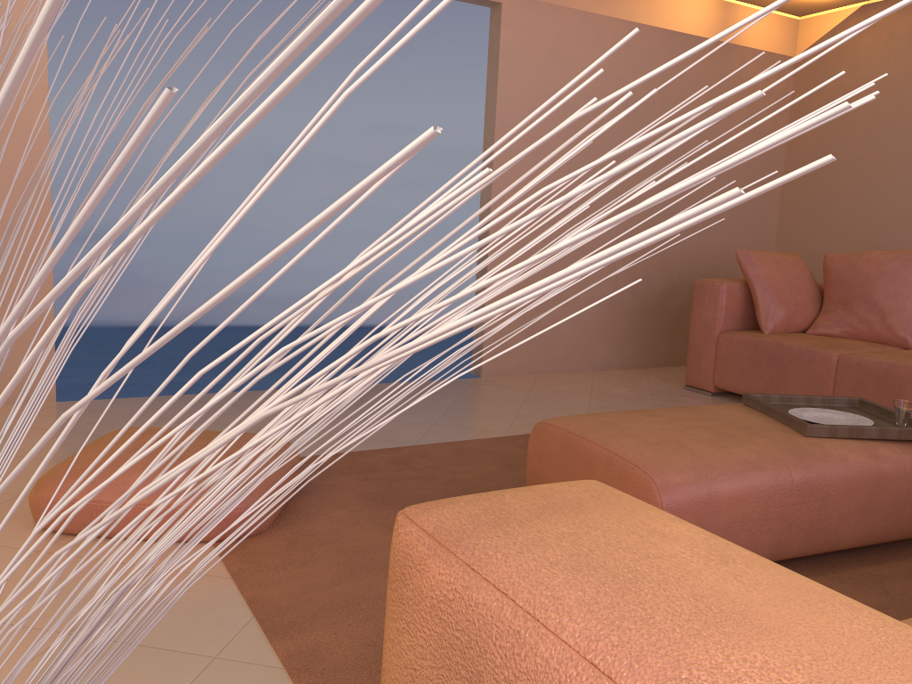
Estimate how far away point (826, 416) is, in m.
2.426
